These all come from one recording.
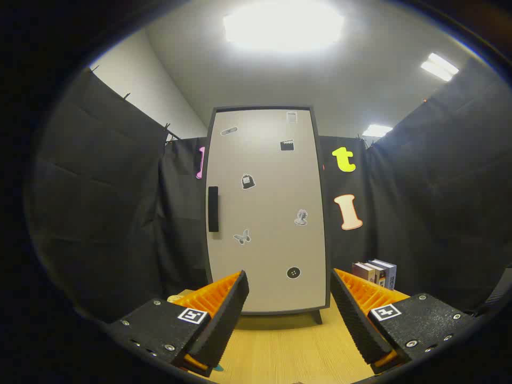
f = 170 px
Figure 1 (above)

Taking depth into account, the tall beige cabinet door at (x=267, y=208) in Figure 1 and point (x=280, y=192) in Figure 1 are 6.5 cm apart.
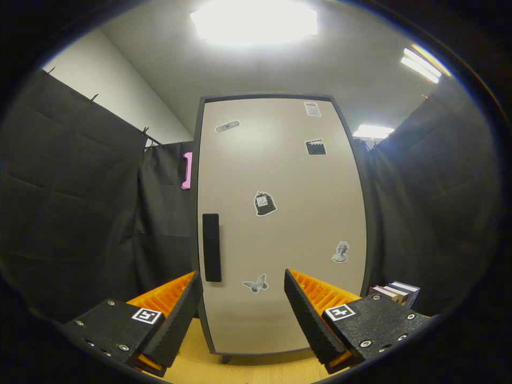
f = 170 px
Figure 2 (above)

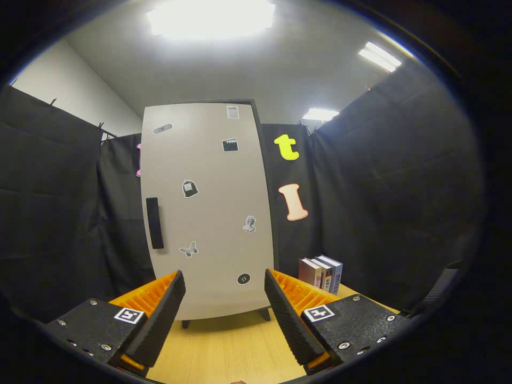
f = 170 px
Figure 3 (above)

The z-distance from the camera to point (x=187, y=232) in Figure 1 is 112.4 cm.
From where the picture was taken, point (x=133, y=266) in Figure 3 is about 85.1 cm away.
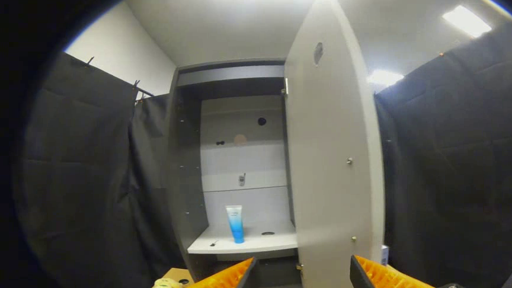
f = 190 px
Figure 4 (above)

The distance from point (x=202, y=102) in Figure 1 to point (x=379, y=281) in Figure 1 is 320.5 cm.
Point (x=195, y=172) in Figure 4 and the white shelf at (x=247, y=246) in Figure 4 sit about 37.6 cm from each other.
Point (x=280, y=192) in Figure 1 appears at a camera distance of 50.6 cm.
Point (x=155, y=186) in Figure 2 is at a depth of 110.7 cm.
